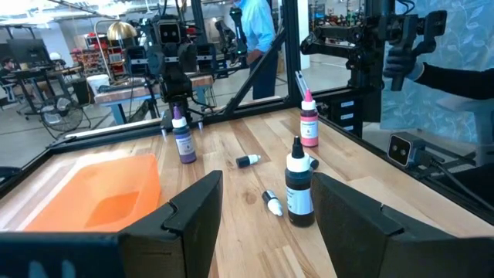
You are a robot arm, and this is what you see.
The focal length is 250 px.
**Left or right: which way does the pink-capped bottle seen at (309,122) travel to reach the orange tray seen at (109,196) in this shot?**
left

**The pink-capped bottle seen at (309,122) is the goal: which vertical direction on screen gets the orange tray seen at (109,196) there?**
up

